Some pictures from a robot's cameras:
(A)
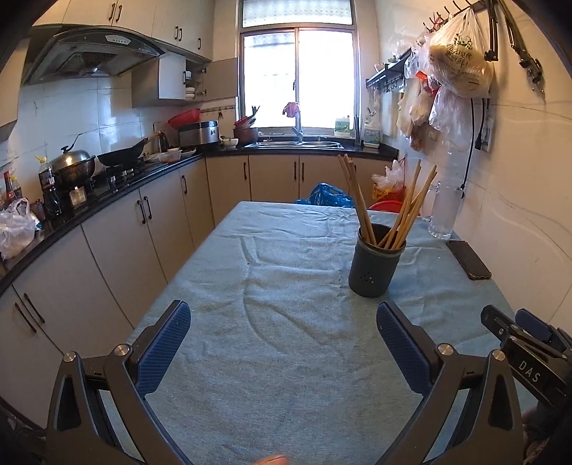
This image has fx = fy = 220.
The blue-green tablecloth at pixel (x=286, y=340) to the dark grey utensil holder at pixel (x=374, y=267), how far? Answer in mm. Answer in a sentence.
The distance from the blue-green tablecloth at pixel (x=286, y=340) to the dark grey utensil holder at pixel (x=374, y=267) is 168 mm.
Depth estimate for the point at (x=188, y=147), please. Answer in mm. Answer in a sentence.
Relative to the camera, the point at (x=188, y=147) sits at a depth of 1504 mm.
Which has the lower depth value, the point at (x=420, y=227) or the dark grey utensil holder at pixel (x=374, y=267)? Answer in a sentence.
In this photo, of the point at (x=420, y=227) and the dark grey utensil holder at pixel (x=374, y=267), the one closer to the camera is the dark grey utensil holder at pixel (x=374, y=267).
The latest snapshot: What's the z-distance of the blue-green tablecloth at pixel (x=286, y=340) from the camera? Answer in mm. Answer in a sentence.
The blue-green tablecloth at pixel (x=286, y=340) is at a depth of 276 mm.
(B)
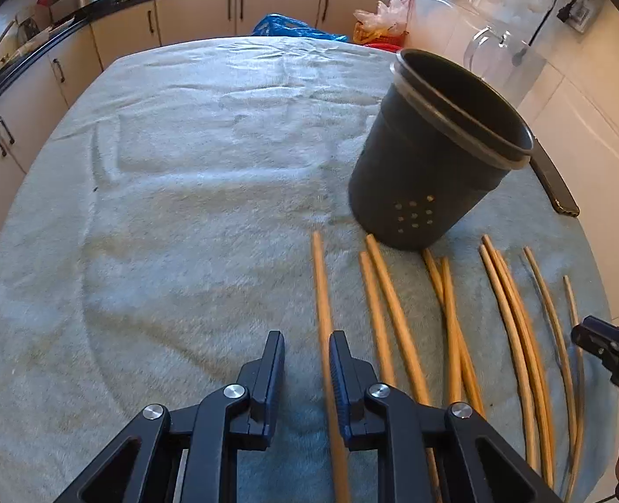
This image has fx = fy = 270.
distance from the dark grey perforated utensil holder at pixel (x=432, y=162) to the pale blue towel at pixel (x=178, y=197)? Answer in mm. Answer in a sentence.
A straight line from the dark grey perforated utensil holder at pixel (x=432, y=162) to the pale blue towel at pixel (x=178, y=197) would be 149 mm long.
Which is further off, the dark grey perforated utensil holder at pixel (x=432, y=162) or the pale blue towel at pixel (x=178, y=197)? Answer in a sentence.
Of the dark grey perforated utensil holder at pixel (x=432, y=162) and the pale blue towel at pixel (x=178, y=197), the camera is farther from the pale blue towel.
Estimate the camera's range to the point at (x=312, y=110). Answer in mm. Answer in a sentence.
From where the picture was taken, the point at (x=312, y=110) is about 223 mm away.
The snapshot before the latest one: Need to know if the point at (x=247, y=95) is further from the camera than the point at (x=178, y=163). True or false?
true
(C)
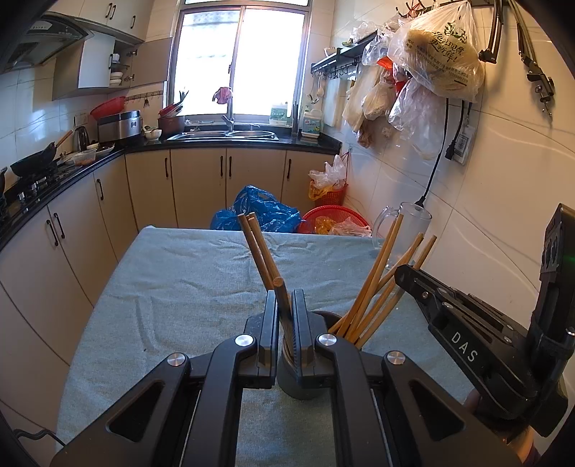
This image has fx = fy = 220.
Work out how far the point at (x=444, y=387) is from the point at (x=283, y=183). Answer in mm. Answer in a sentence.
As the crow flies, the point at (x=444, y=387) to the point at (x=283, y=183) is 1344 mm.
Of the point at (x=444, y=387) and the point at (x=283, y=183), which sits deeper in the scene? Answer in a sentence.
Between the point at (x=444, y=387) and the point at (x=283, y=183), the object deeper in the scene is the point at (x=283, y=183).
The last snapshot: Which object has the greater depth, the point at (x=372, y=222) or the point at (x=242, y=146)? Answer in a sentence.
Of the point at (x=372, y=222) and the point at (x=242, y=146), the one with the larger depth is the point at (x=242, y=146).
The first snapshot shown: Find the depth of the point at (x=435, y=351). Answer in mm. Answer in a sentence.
The distance from the camera to the point at (x=435, y=351) comes out to 62 mm.
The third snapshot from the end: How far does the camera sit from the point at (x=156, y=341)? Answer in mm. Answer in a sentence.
The camera is separated from the point at (x=156, y=341) by 72 mm.
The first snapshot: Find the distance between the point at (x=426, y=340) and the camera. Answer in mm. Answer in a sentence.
The camera is separated from the point at (x=426, y=340) by 69 mm.
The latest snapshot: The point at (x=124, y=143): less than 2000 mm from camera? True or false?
true
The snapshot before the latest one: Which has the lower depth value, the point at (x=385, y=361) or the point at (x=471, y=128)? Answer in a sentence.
Of the point at (x=385, y=361) and the point at (x=471, y=128), nearest the camera position is the point at (x=471, y=128).
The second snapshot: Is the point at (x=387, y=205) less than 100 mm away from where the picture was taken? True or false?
false
